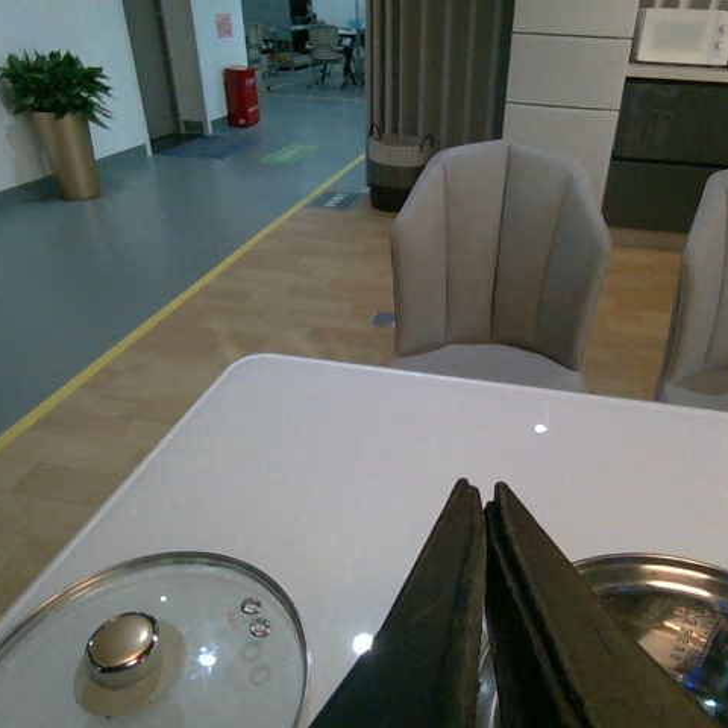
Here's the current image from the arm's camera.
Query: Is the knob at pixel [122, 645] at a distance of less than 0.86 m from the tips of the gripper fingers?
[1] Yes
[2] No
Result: 1
